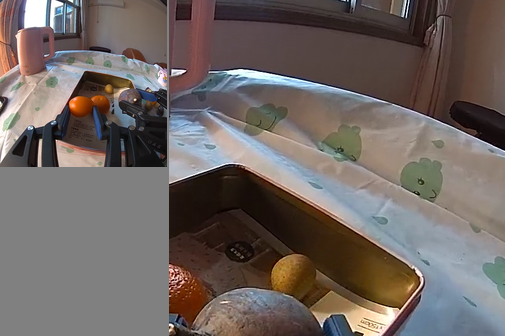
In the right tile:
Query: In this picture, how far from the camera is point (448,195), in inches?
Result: 13.5in
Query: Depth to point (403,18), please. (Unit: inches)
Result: 82.4in
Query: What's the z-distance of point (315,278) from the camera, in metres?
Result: 0.190m
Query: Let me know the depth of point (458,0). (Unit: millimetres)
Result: 2258mm
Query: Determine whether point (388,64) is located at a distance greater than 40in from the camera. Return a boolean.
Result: true
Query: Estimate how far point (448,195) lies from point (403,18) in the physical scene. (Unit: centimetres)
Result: 203.2cm
